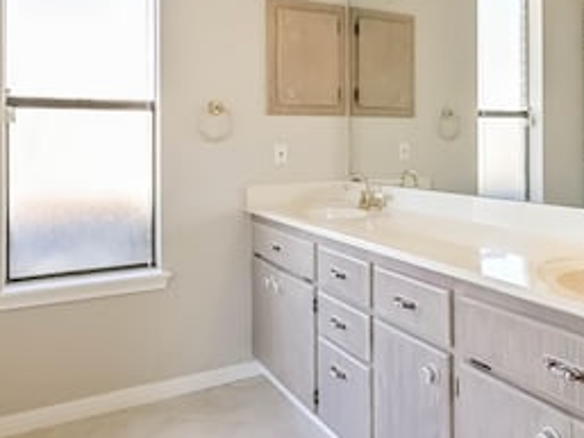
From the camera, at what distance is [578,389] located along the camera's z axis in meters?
1.24

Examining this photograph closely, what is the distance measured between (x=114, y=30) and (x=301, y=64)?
2.85ft

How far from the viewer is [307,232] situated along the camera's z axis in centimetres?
253

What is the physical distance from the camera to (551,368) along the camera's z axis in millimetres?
1307

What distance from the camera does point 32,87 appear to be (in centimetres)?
278

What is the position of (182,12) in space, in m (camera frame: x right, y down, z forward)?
(-0.49, -0.97, 2.91)

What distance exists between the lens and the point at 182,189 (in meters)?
3.03

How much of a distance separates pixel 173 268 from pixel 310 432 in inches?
38.3

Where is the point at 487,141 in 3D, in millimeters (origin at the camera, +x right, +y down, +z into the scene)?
(758, -296, 2261)

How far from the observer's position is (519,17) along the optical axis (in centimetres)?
207

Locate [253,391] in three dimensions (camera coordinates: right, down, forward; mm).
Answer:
(-141, 779, 3104)

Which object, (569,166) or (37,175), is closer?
(569,166)

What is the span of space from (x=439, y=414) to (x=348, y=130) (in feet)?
5.99

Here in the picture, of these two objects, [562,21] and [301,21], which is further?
[301,21]

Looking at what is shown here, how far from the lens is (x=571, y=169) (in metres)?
1.87

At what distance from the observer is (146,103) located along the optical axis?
2944 millimetres

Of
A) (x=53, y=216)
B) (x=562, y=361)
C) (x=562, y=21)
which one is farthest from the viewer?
(x=53, y=216)

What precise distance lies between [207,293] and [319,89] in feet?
3.75

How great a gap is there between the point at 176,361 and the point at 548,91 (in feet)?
6.87

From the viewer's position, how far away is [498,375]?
4.88 ft

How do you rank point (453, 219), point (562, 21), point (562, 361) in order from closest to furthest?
point (562, 361)
point (562, 21)
point (453, 219)

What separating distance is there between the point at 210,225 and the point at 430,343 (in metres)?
1.58

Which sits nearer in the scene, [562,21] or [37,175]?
[562,21]
